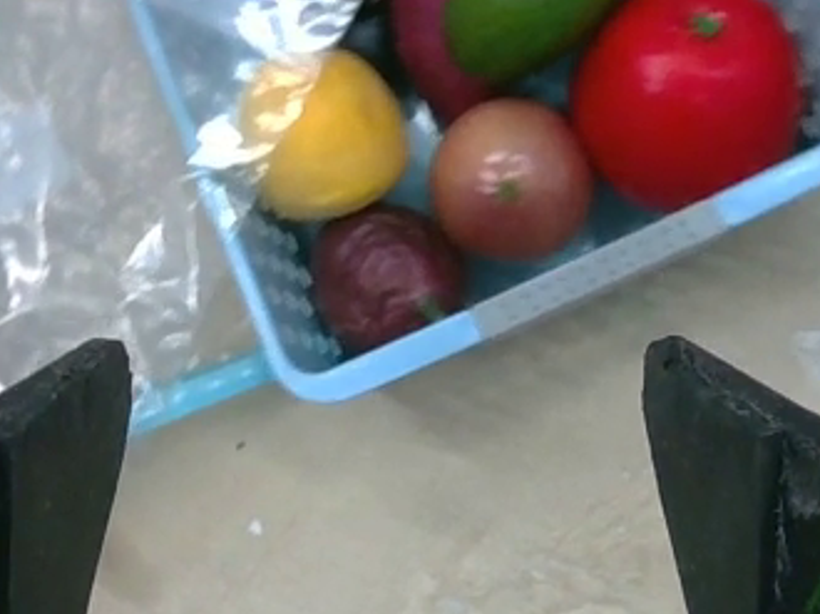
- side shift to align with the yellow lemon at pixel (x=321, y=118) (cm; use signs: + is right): -2
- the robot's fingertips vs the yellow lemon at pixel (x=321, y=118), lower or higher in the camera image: lower
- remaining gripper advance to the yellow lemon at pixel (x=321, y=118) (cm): 16
